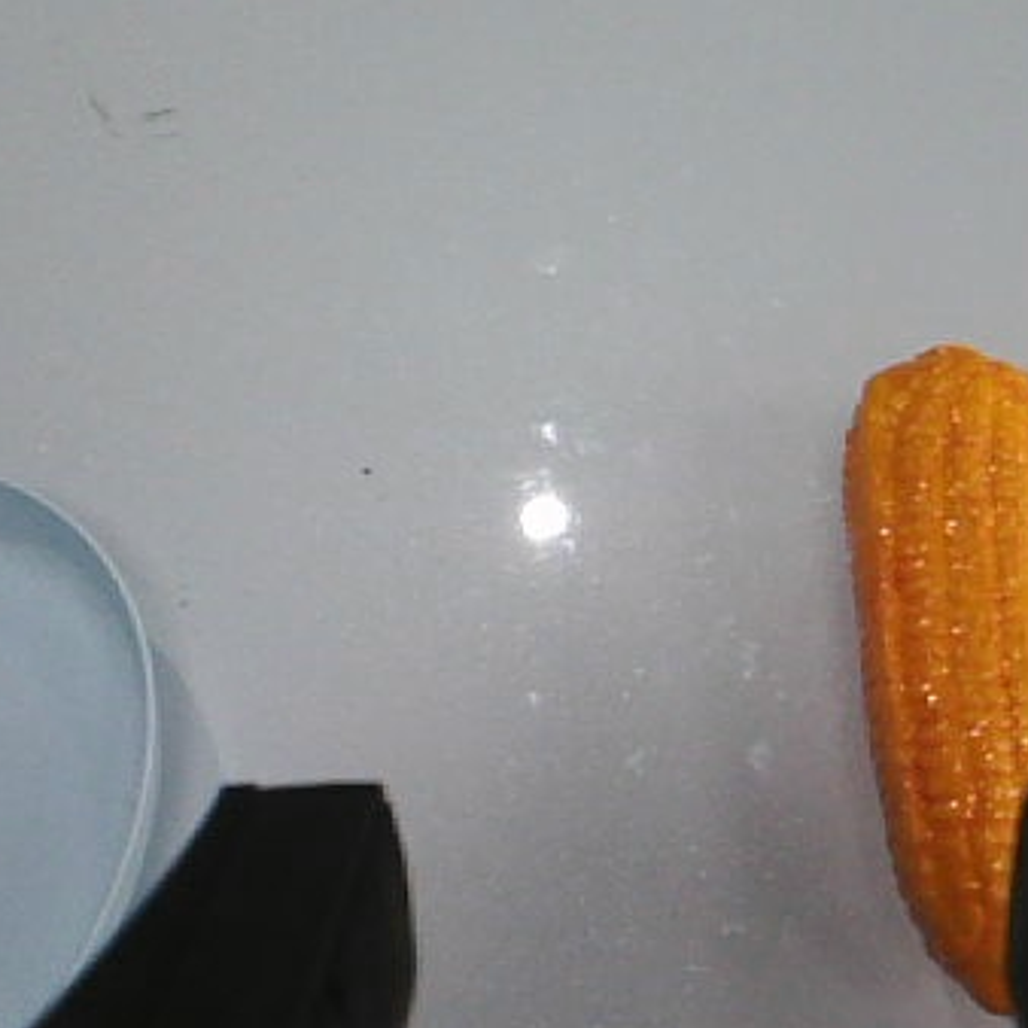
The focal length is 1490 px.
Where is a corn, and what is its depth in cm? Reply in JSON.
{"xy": [956, 433], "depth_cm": 31.0}
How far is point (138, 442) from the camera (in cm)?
39.7
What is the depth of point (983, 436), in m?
0.31
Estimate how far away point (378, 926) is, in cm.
10.5
